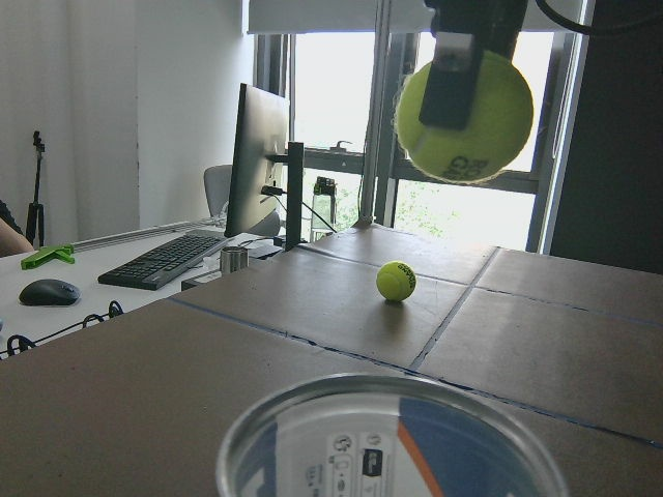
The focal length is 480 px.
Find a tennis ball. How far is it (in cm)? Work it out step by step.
Pixel: (397, 280)
Edge pixels: (376, 281), (415, 281)
Size in the image = 415 - 376 = 39 px
Actual size ≈ 6.5 cm
Depth = focal length · actual size / size in the image = 480 · 6.5 / 39 = 80.0 cm
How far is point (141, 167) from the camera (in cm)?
225.8
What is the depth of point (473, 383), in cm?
57.0
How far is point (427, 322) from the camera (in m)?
0.745
